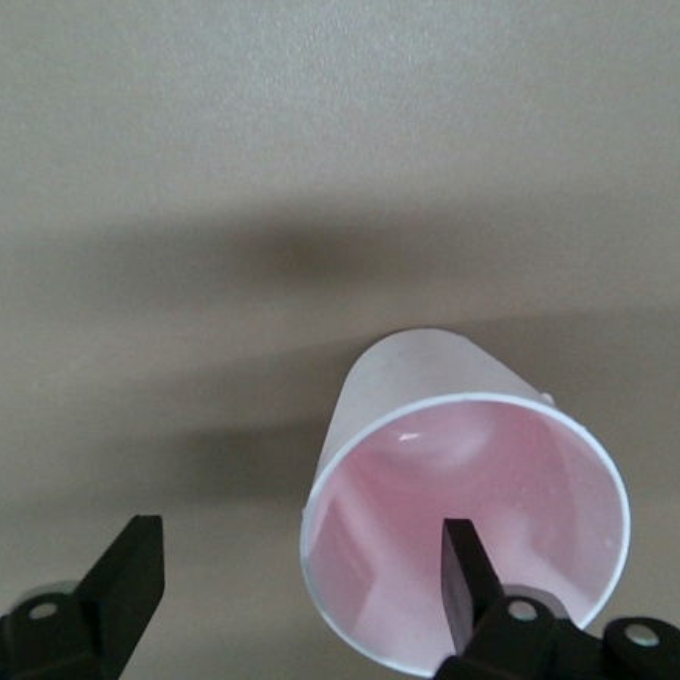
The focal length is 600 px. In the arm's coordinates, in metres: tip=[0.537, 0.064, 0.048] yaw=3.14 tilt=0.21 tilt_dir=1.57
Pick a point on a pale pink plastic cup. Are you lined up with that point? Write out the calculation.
Pale pink plastic cup: pixel (437, 436)
Spot straight below the gripper: (303, 541)
Error right in the image ≈ 0.045 m
Error up in the image ≈ 0.000 m
Image right, in the arm's axes = (cos(yaw), sin(yaw)) = (cos(3.14), sin(3.14)) = (-1.000, 0.002)
Image up, in the arm's axes = (-sin(yaw), cos(yaw)) = (-0.002, -1.000)
Move = error right × image right + error up × image up = 0.045 × (-1.000, 0.002) + 0.000 × (-0.002, -1.000) = (-0.045, 0.000) m
Target = tip + move = (0.537, 0.064) + (-0.045, 0.000) = (0.492, 0.064) m
Length of the move = √((-0.045)² + 0.000²) = 0.045 m
Lined up (within 0.02 m)? 0.045 ≥ 0.02, so no
